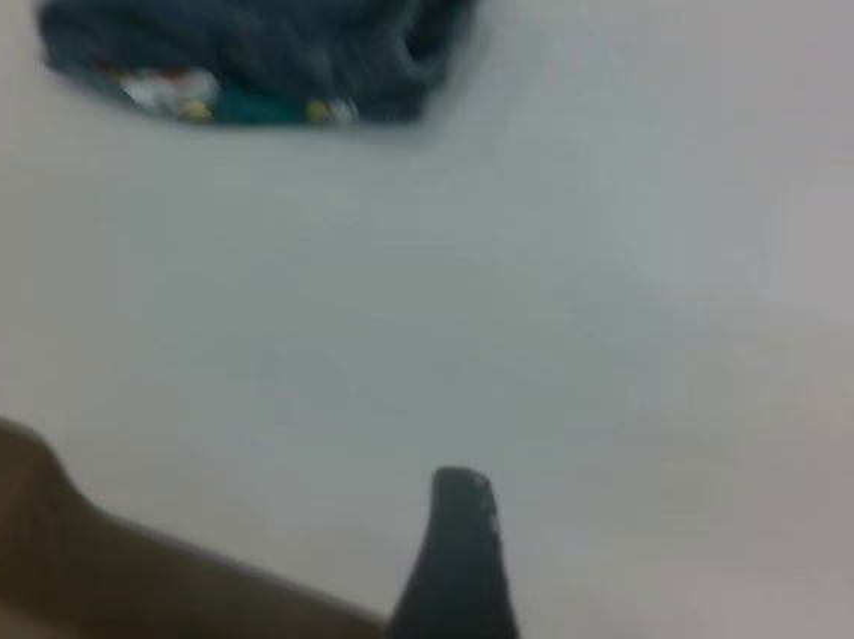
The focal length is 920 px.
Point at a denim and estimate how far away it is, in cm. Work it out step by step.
Position in the image: (332, 9)
Opposite edges: (38, 19), (470, 19)
Apparent span = 470 - 38 = 432 px
Actual span: about 26.7 cm
Distance = focal length * actual span / apparent span = 920 * 26.7 / 432 = 56.9 cm
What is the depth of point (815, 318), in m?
0.470
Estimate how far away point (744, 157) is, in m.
0.529
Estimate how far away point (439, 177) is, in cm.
52.8
